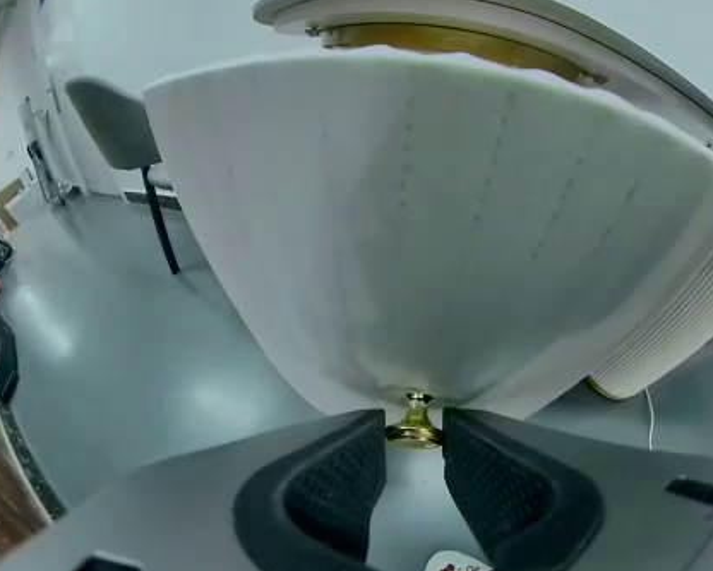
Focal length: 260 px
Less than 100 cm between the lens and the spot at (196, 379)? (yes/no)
yes
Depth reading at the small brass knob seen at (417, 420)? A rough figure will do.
around 10 cm
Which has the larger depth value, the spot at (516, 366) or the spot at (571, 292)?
the spot at (516, 366)
